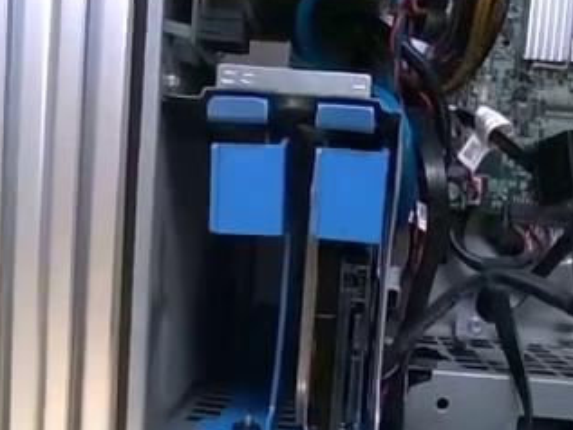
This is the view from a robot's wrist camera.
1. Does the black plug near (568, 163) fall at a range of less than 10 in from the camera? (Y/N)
Y.
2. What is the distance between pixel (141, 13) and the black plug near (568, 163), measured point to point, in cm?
11.8 cm.
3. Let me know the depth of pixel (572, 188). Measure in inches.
5.7 in.
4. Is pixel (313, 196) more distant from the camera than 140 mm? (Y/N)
Y.
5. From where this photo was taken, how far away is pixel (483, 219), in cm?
34.0 cm.
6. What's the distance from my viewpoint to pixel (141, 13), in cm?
19.9 cm.
